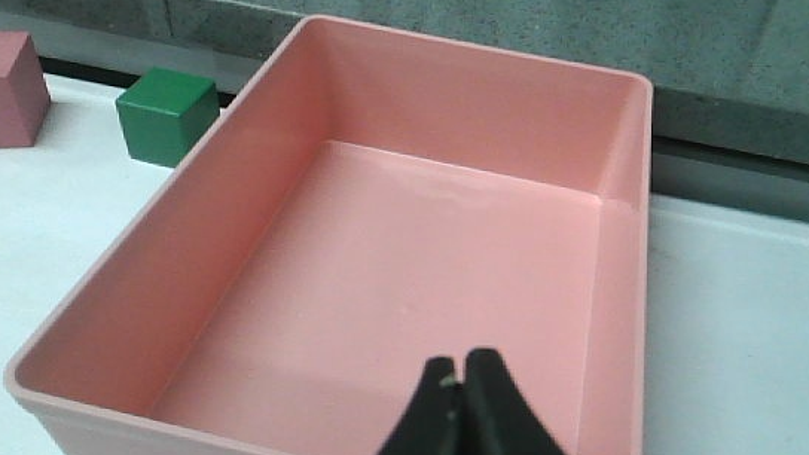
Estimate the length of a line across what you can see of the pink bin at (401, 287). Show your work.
Actual size ≈ 24.6 cm
Edge pixels: (83, 278), (645, 294)
Size in the image = sqrt((645 - 83)^2 + (294 - 278)^2) = 562 px
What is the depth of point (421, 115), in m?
0.519
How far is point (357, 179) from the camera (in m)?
0.518
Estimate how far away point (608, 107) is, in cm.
48.6
